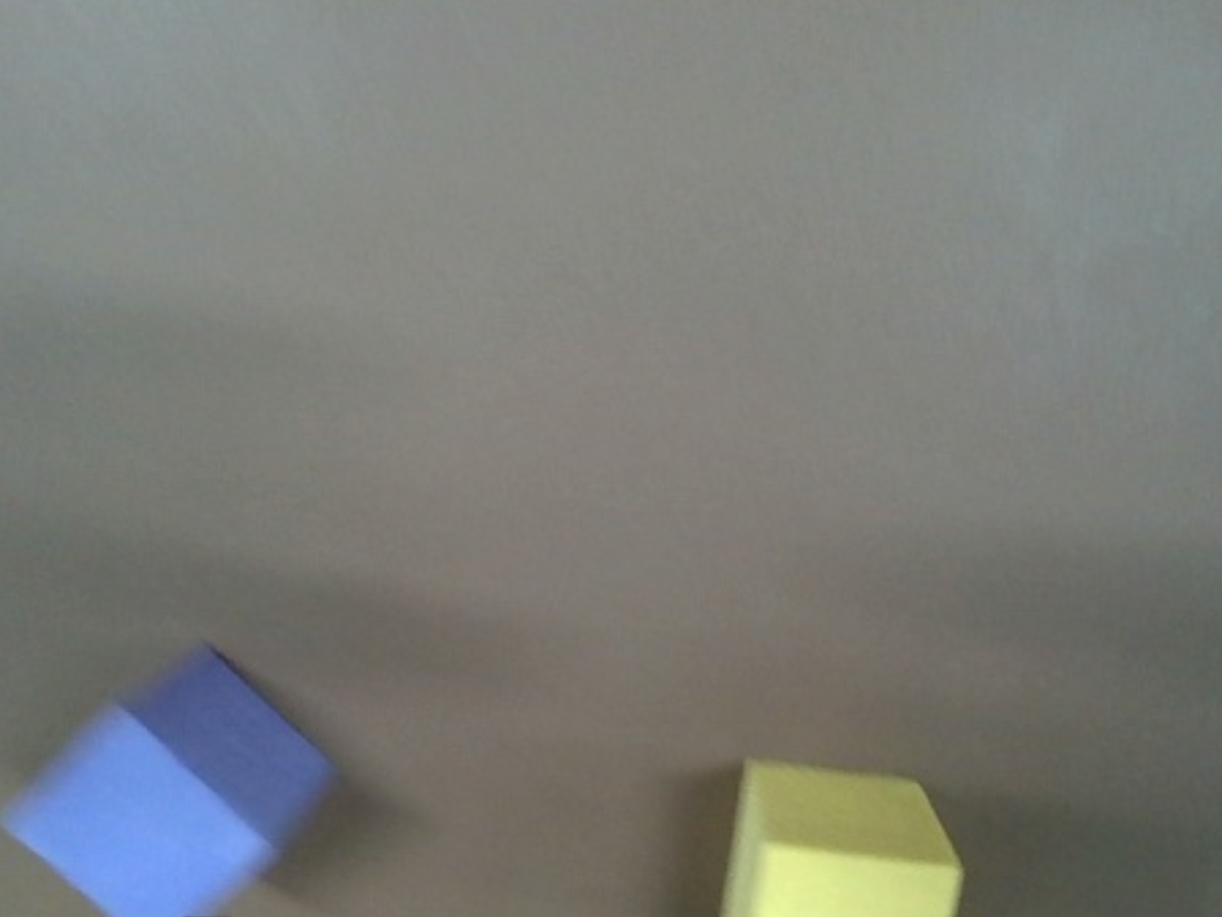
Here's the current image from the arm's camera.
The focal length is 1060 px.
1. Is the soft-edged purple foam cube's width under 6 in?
yes
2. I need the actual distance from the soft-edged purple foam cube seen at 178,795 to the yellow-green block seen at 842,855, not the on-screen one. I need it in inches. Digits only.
7.8
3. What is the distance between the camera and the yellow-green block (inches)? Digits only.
12.2
